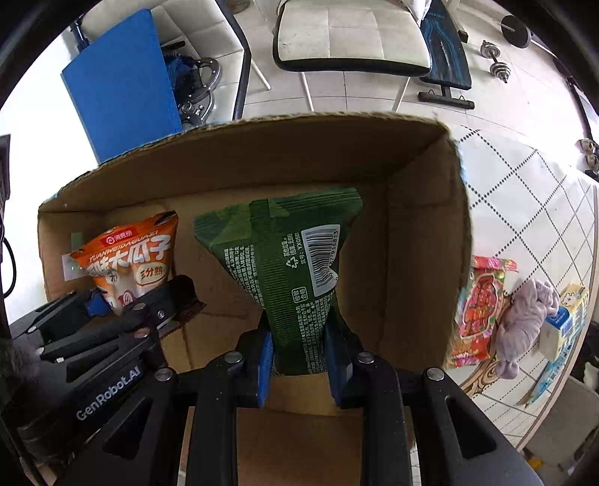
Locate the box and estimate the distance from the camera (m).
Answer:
(413, 209), 0.111 m

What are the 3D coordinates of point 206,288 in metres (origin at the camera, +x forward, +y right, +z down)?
(0.198, -0.086, 0.041)

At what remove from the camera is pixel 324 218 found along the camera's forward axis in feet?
0.294

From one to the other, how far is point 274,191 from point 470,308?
0.189m

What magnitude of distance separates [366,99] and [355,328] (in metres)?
0.945

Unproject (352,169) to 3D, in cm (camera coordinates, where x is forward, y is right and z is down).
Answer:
(13.5, 3.3, -4.6)

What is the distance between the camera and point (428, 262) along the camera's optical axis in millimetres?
94

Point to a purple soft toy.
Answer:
[525, 322]

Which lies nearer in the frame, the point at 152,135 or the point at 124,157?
the point at 124,157

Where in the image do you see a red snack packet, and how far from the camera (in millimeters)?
[480, 303], 147 millimeters

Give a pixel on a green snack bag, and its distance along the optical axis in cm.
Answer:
[289, 258], 8.7 cm

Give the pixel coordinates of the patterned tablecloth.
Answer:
(525,194)

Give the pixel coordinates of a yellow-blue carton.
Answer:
(566, 318)

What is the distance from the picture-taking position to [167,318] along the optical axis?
105 millimetres

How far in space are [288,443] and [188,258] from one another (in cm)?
20.1

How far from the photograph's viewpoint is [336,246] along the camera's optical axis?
89mm

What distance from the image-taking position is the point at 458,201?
2.57 inches

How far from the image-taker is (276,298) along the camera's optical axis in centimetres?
8.9

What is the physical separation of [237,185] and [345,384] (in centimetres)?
15.1

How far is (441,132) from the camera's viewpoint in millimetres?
65

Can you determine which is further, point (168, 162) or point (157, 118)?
point (157, 118)

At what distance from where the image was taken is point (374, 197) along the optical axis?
16.4 cm
